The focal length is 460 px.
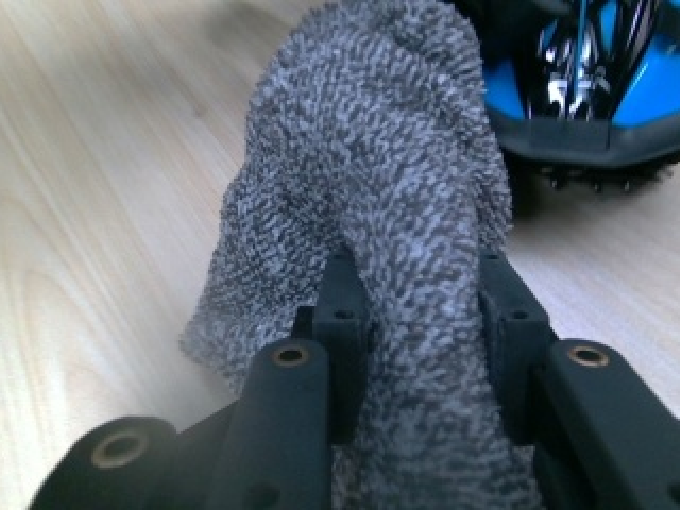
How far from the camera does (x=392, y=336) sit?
76 millimetres

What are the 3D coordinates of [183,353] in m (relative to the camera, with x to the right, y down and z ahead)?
(-0.045, 0.029, 0.139)

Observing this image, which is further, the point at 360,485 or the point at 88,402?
the point at 88,402

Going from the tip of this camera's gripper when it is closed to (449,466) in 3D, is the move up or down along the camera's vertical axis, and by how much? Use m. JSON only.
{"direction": "down", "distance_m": 0.025}

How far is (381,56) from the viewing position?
0.093 meters

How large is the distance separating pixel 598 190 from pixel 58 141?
20.1 cm

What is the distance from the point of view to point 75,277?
16.1cm

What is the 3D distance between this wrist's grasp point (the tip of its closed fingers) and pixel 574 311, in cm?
4.6

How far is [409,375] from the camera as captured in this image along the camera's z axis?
0.240 ft

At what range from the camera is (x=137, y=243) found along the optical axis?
0.529 ft

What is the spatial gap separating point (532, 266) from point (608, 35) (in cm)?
6.4

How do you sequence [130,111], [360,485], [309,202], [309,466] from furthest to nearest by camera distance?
[130,111] > [309,202] > [360,485] > [309,466]

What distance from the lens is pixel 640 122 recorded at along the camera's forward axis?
0.336ft

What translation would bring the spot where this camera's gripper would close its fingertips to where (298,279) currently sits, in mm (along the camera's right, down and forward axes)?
(-26, -1, -14)

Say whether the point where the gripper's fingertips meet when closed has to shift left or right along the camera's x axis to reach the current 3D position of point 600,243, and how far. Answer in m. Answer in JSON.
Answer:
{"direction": "right", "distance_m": 0.055}

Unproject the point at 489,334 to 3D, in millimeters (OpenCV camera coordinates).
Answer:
(25, 13, 74)

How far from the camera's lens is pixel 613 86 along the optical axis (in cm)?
11.1

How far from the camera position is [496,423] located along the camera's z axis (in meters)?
0.070

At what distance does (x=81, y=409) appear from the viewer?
0.459ft

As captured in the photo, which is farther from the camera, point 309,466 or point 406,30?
point 406,30

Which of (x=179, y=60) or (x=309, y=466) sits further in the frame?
(x=179, y=60)

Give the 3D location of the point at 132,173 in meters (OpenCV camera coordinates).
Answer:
(-0.076, -0.030, 0.176)

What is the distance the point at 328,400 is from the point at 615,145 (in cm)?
8.6

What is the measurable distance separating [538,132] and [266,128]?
63 millimetres

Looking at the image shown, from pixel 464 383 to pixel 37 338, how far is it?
0.143m

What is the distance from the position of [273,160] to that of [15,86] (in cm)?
18.4

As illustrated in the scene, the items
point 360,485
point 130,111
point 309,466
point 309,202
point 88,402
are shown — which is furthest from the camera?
point 130,111
